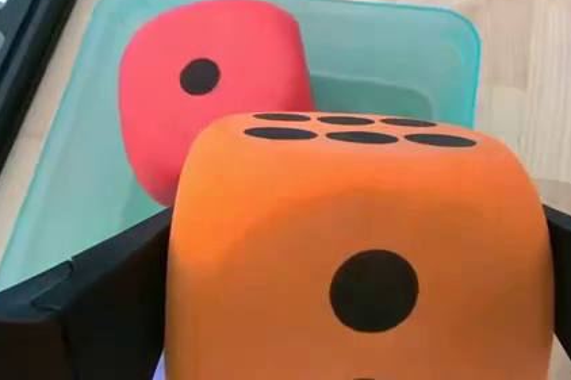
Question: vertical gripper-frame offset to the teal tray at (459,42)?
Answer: Up 0.9 inches

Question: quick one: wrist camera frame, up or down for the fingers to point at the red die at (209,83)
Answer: Up

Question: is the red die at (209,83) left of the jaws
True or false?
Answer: True

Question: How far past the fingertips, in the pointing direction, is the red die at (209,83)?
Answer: ~2.6 inches

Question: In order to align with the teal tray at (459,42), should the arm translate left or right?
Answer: Right

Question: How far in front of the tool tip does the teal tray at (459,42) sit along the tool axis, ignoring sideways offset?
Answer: ~6.6 inches

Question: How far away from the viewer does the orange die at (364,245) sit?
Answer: ~2.9 inches

